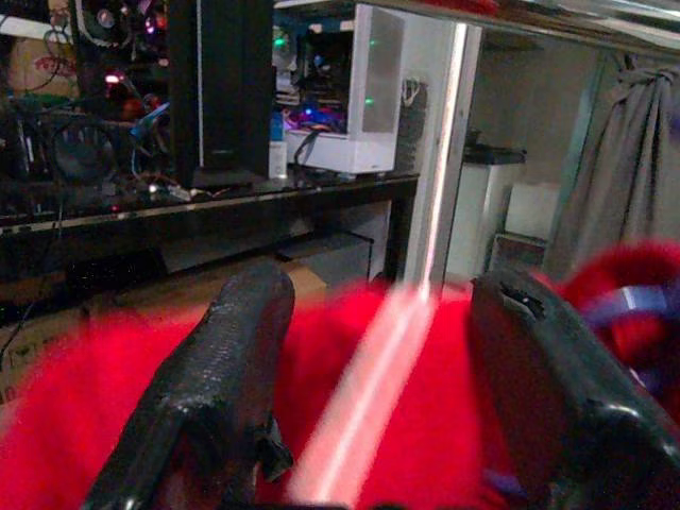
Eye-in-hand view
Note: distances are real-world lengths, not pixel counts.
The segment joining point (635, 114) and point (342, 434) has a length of 120.1 centimetres.
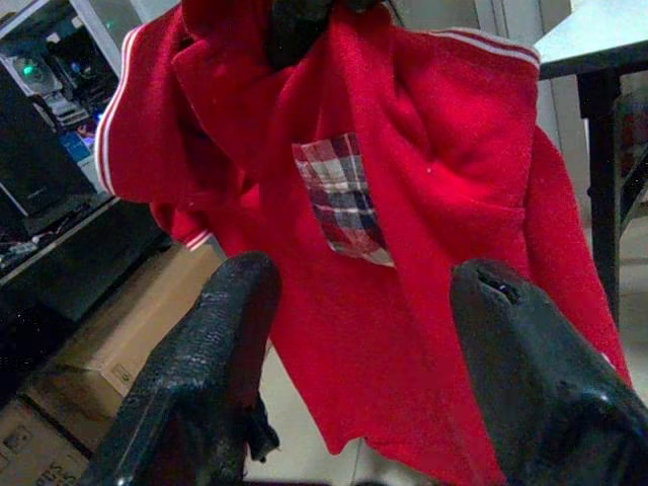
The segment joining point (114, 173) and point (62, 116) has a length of 100.6 centimetres.
